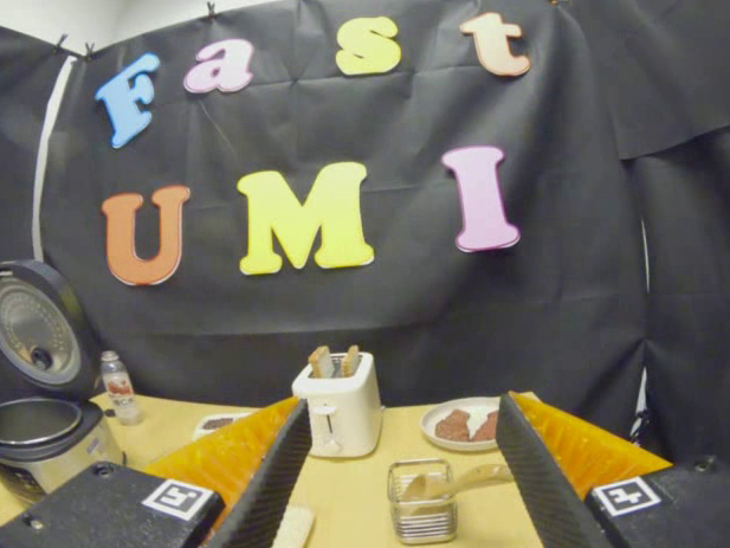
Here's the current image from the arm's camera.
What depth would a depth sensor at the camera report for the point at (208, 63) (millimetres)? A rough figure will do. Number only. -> 946
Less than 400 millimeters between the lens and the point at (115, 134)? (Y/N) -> N
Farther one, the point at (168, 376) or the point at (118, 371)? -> point at (168, 376)
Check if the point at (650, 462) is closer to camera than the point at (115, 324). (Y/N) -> Y
